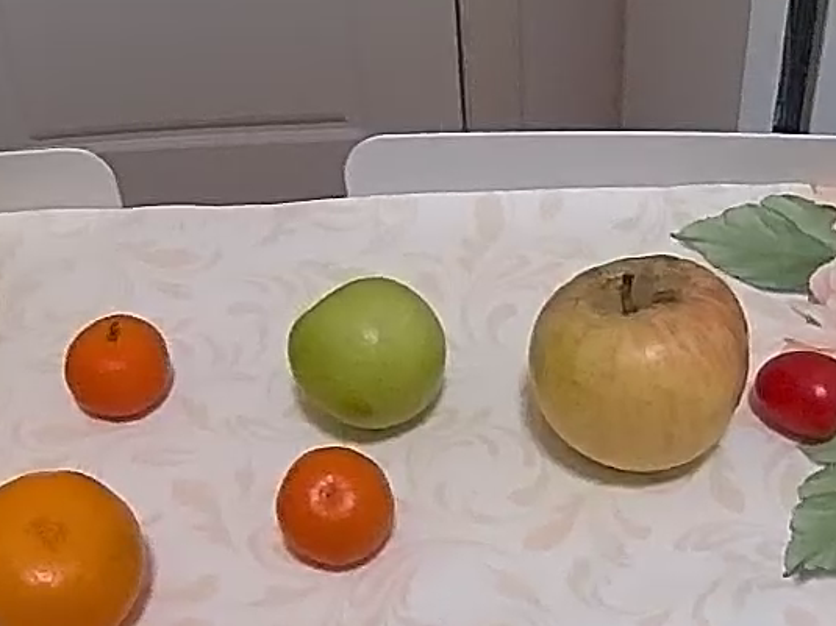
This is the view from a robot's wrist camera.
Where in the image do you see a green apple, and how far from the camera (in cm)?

(x=367, y=353), 38.3 centimetres

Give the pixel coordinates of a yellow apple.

(x=638, y=361)

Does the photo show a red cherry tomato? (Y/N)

Y

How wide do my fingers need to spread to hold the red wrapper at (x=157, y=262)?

not in frame

